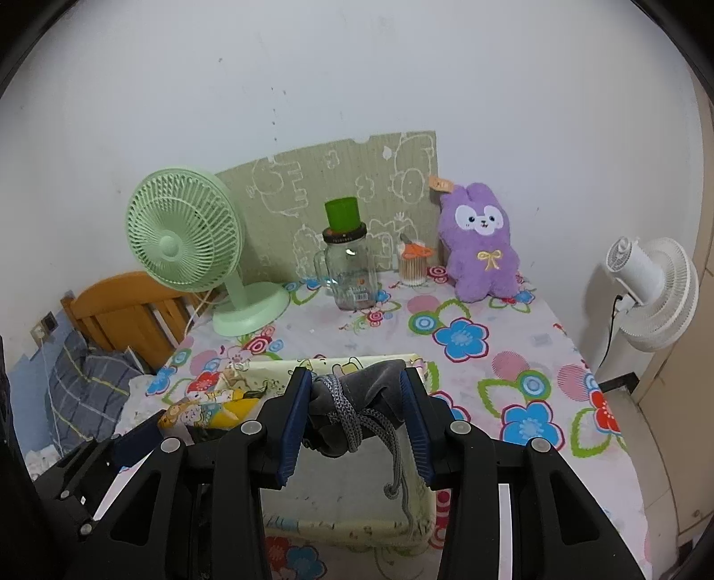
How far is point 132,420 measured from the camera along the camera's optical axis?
32.0 cm

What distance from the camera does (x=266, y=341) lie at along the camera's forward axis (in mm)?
454

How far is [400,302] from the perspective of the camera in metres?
0.48

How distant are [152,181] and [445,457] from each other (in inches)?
17.51

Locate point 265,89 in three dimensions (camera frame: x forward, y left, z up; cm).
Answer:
(38.6, 17.2, 41.8)

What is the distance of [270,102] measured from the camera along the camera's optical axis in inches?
15.95

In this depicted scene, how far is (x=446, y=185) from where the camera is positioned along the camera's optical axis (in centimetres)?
46.5

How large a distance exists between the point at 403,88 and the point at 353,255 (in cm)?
33.5

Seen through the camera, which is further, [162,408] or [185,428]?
[162,408]

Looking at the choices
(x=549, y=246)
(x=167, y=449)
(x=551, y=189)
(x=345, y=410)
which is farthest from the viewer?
(x=549, y=246)

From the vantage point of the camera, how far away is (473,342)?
36.4 cm

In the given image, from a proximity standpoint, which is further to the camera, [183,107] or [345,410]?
[183,107]

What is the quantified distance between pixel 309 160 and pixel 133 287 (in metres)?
0.64

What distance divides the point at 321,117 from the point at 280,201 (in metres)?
0.19

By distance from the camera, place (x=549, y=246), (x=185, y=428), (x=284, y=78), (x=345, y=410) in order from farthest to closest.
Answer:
(x=549, y=246), (x=284, y=78), (x=185, y=428), (x=345, y=410)

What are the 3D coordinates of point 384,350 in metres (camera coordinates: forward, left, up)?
(0.387, -0.043, -0.064)

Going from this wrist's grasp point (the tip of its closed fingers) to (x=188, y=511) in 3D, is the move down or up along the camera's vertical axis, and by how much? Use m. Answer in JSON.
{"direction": "down", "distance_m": 0.019}

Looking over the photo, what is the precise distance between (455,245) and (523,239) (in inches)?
8.89

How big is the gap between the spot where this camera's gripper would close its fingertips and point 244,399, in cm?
7.1

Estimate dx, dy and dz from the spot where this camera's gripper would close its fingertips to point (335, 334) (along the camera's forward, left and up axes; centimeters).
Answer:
(31.0, 3.2, -1.0)

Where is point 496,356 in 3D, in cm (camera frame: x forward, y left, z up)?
(33.4, -19.3, -6.9)

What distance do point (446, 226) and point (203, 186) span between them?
395mm

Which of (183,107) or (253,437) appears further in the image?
(183,107)

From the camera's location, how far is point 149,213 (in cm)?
30.7

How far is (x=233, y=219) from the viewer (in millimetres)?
351

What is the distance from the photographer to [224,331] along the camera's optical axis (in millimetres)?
489

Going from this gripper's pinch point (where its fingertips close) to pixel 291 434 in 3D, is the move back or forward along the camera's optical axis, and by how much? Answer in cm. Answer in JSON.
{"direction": "back", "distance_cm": 5.0}
